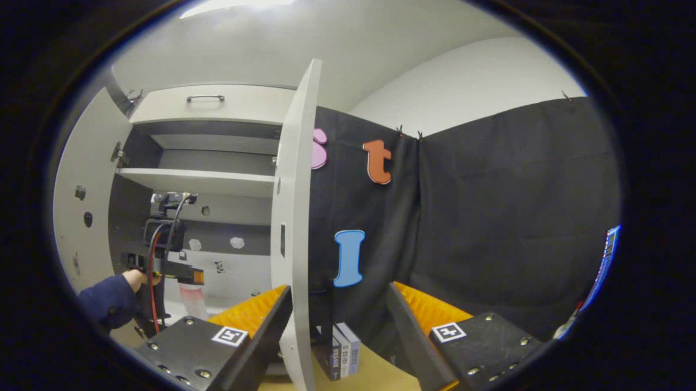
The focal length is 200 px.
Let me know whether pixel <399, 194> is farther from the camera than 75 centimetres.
yes

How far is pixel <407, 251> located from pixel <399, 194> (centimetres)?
They're about 33.9 centimetres apart.

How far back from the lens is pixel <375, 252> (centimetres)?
The depth is 88.5 centimetres.

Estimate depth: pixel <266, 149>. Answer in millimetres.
That's 562 millimetres.

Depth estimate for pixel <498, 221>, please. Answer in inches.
Around 25.1 inches.

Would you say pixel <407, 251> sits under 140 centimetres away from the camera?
yes

